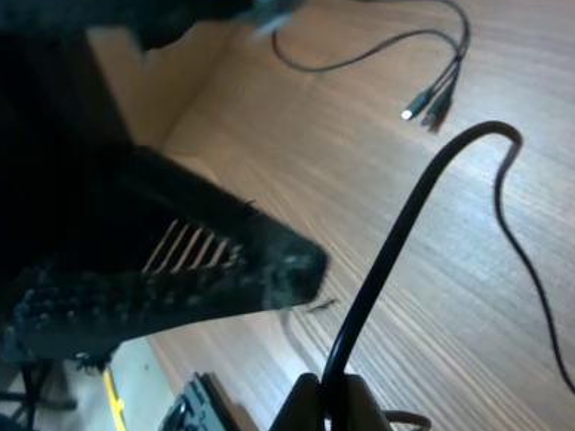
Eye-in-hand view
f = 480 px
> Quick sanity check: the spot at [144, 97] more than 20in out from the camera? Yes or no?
Yes
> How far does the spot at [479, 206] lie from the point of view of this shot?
About 16.4in
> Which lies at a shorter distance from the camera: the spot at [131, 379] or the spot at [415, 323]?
The spot at [415, 323]
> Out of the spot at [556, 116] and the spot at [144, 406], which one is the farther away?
The spot at [144, 406]
